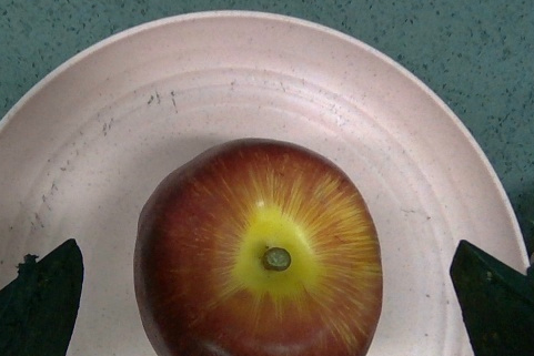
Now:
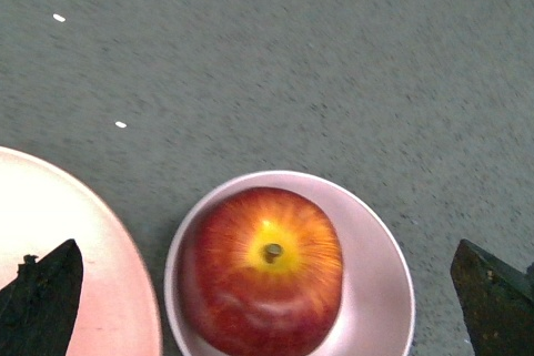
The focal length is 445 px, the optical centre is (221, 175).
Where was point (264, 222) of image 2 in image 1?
moved
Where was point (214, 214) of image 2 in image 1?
moved
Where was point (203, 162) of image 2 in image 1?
out of view
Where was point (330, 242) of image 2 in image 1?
moved
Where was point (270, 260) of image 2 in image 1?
moved
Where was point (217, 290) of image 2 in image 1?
moved
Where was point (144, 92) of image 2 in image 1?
[492, 22]
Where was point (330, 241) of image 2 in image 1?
moved
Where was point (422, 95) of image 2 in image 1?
out of view
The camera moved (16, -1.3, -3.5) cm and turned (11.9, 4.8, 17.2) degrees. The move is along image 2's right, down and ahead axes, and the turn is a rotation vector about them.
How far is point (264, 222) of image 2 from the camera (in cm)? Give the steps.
Same point in image 1: it moved, so can't triangulate
Estimated depth ≈ 19.3 cm
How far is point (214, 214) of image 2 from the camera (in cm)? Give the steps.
Same point in image 1: it moved, so can't triangulate
Estimated depth ≈ 19.9 cm
